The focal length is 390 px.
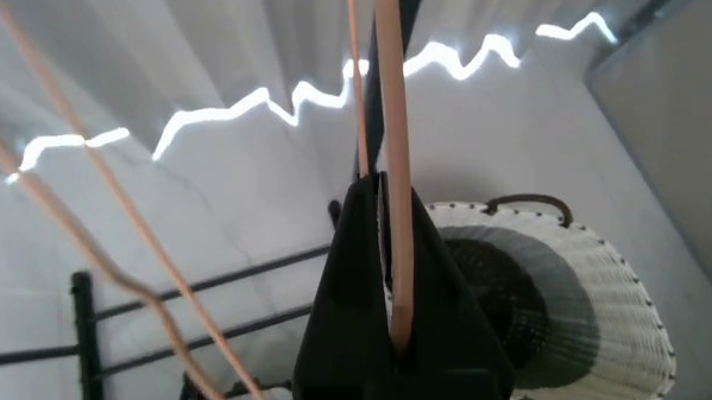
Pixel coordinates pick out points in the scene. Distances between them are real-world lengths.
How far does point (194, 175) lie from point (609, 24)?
142.2cm

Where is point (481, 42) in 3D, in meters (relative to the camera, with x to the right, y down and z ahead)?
(0.389, -0.489, 1.186)

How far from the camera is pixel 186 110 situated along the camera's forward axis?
1.14 metres

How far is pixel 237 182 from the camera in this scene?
111.8 centimetres

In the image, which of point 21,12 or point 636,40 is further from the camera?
point 636,40

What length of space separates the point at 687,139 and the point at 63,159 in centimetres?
179.8

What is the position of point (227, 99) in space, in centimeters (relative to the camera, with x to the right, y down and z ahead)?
(-38.5, -30.3, 113.4)

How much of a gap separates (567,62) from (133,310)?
5.021ft

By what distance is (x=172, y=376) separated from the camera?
973 mm

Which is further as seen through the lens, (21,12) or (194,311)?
(194,311)

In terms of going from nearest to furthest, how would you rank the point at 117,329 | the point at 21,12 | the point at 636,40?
the point at 21,12
the point at 117,329
the point at 636,40

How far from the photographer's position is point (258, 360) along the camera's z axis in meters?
1.00

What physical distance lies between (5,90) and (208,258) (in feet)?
2.06

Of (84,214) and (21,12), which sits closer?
(21,12)

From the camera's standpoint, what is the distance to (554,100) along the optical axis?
1.24 m

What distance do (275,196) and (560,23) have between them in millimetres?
1067

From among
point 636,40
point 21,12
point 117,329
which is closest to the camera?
point 21,12

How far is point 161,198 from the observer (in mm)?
1094

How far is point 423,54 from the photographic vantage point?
1.20 metres

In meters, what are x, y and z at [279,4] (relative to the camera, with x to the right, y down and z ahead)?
(-0.170, -0.437, 0.842)

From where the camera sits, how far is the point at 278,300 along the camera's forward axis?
1037 mm

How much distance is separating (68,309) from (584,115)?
5.357 feet

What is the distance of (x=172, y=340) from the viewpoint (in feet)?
3.27
